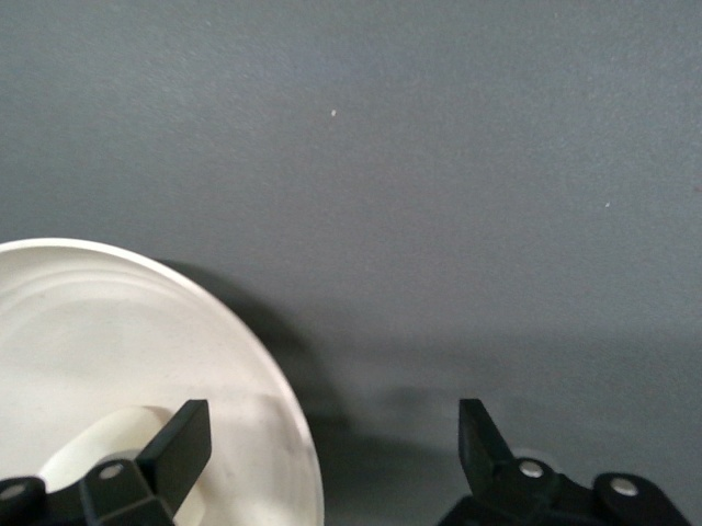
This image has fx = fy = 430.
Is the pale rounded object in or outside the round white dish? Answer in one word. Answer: In
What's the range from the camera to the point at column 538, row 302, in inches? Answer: 6.6 inches
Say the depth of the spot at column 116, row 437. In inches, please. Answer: 6.7 inches
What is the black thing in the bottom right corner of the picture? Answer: A gripper finger
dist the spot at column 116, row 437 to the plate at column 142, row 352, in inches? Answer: 1.4 inches
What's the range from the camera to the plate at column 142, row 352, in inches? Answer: 7.0 inches
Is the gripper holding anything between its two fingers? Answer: No, nothing between them
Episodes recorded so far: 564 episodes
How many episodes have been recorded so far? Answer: 564 episodes
